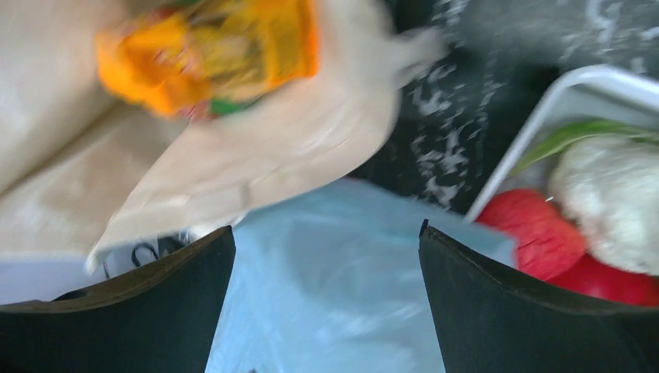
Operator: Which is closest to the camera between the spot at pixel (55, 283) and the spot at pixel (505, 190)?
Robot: the spot at pixel (505, 190)
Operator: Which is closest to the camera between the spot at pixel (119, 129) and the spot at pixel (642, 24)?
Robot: the spot at pixel (642, 24)
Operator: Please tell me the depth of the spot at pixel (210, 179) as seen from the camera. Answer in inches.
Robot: approx. 9.8 inches
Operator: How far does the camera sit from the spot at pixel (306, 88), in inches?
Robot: approx. 10.4 inches
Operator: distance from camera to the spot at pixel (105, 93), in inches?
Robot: approx. 11.2 inches
